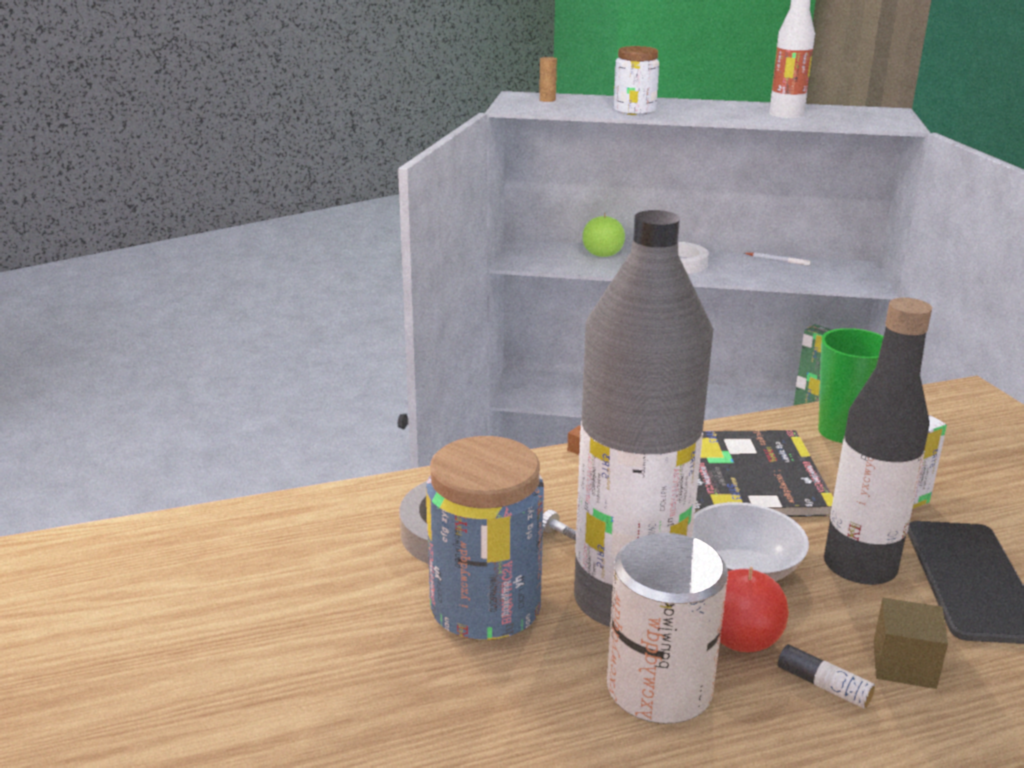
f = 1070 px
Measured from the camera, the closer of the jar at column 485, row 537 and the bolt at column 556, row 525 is the jar.
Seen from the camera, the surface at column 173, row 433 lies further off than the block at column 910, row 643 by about 190.3 centimetres.
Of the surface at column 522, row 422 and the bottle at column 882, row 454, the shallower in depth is the bottle at column 882, row 454.
